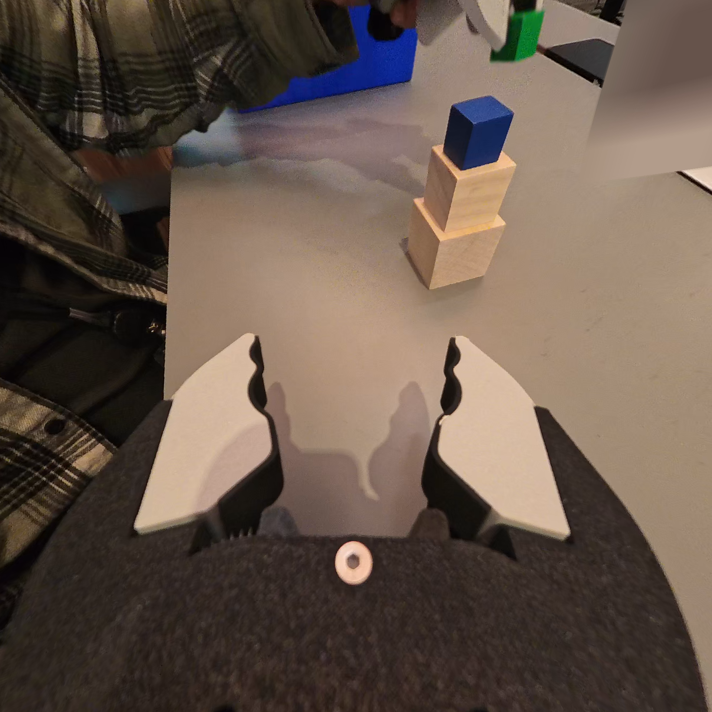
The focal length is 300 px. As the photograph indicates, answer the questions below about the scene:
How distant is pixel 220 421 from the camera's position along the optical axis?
0.08 meters

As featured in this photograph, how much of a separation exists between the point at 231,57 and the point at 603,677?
16.56 inches

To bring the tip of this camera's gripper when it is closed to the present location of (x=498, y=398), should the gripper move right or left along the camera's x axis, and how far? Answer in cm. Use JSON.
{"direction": "right", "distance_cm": 4.3}

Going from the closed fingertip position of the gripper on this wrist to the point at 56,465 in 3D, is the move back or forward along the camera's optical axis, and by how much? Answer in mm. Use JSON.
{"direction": "forward", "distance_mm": 86}

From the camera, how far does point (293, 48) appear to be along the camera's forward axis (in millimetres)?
263

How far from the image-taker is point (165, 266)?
37.3 cm

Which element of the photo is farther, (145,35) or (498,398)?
(145,35)

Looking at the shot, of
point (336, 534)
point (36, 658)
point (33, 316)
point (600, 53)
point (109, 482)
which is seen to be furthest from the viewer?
point (600, 53)

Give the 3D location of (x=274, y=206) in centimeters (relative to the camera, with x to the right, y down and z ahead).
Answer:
(-8.8, -16.1, 32.3)

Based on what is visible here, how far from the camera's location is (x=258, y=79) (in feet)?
0.97

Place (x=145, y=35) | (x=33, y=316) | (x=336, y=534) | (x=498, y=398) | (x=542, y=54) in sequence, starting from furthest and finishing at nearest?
1. (x=542, y=54)
2. (x=145, y=35)
3. (x=33, y=316)
4. (x=336, y=534)
5. (x=498, y=398)

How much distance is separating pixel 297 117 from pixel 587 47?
1.588 feet

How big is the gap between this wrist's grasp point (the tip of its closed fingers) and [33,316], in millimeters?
260

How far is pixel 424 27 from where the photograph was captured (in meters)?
0.21

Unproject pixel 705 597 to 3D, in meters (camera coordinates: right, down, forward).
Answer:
(0.170, 0.117, 0.145)

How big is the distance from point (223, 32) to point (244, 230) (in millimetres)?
161

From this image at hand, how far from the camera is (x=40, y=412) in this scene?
0.22 metres

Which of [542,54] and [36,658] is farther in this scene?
[542,54]

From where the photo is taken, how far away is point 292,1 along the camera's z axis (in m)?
0.24

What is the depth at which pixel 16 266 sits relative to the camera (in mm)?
227

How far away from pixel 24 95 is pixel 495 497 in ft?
1.50

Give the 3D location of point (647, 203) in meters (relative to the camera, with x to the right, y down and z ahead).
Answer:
(0.282, -0.148, 0.289)

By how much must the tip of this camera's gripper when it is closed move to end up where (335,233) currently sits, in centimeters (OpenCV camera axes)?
(-2.1, -11.2, 15.2)

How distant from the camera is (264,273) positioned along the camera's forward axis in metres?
0.27

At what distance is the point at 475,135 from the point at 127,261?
323 mm

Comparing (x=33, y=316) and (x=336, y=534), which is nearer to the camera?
(x=336, y=534)
